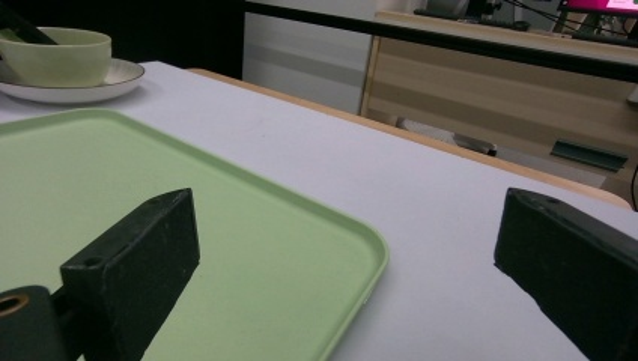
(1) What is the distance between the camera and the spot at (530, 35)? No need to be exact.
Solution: Roughly 1051 mm from the viewpoint.
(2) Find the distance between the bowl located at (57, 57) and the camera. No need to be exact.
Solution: Around 407 mm.
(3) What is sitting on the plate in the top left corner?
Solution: A pale green bowl
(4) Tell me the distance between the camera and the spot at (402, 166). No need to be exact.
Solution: The spot at (402, 166) sits about 372 mm away.
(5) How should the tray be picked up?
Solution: Grip it by its raised rim and keep it level as it is lifted.
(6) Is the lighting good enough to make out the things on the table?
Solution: Yes, the table is lit well enough to see them clearly, though the image is a little grainy.
